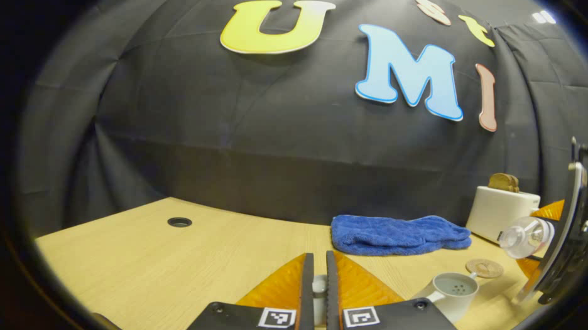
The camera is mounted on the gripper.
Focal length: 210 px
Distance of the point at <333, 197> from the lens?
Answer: 0.521m
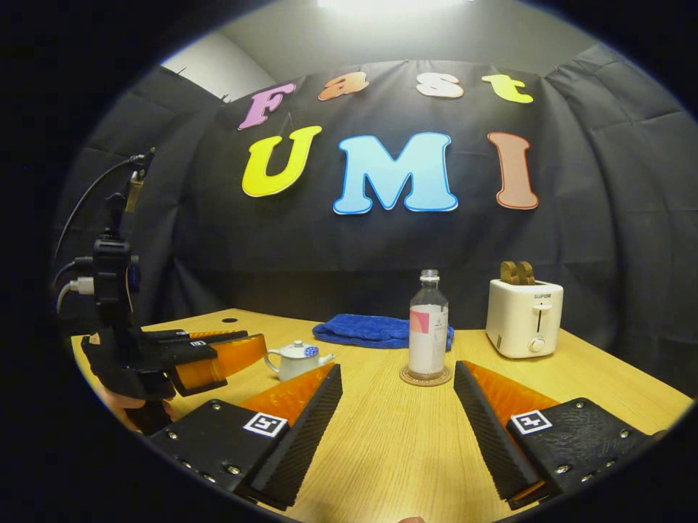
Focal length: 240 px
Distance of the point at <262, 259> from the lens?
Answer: 0.696m
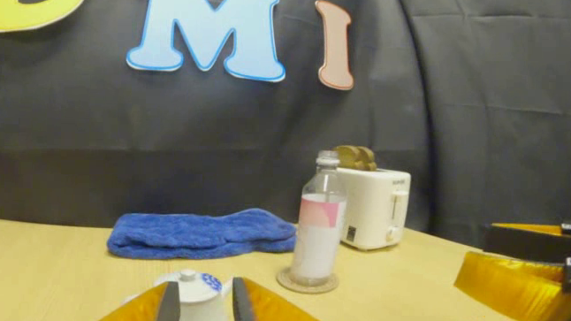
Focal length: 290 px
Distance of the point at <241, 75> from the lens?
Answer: 0.645m
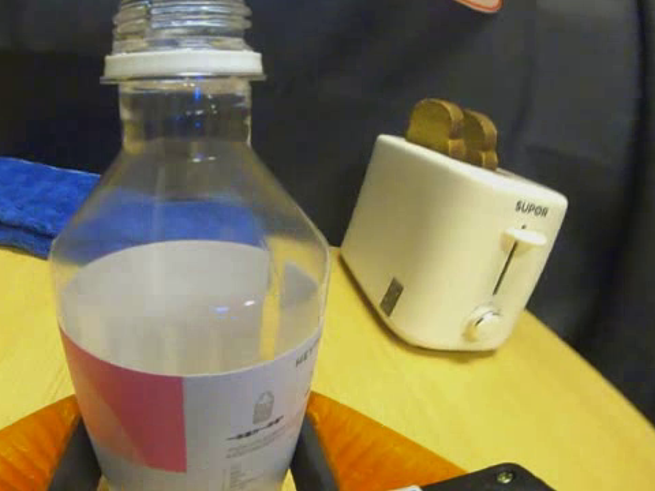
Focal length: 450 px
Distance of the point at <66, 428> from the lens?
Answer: 0.096m
